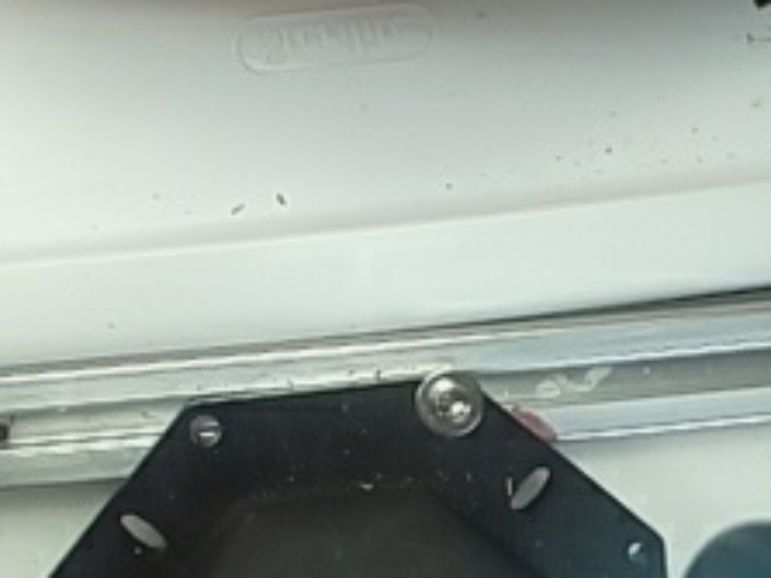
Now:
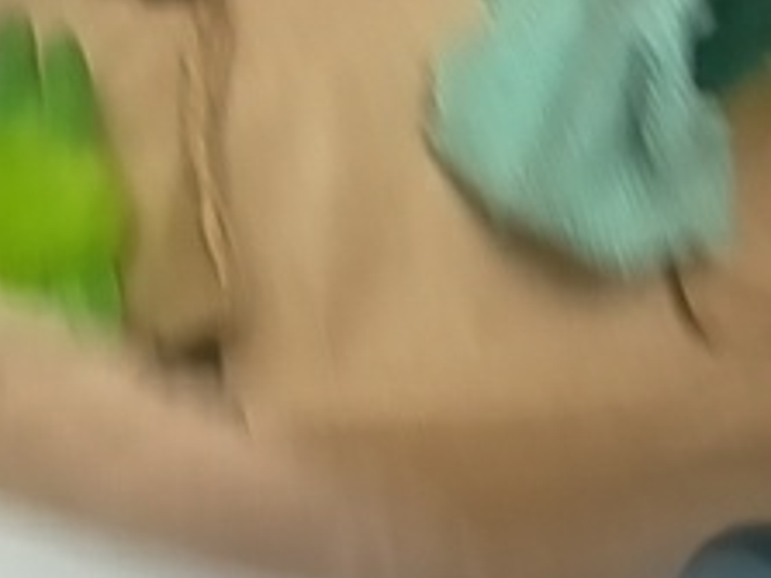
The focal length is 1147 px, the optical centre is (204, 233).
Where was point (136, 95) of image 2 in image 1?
out of view
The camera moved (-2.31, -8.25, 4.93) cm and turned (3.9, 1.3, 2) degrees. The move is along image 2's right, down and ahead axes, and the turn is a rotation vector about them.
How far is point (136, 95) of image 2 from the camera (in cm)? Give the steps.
Match in image 1: out of view, so can't triangulate
Depth ~ 23.3 cm
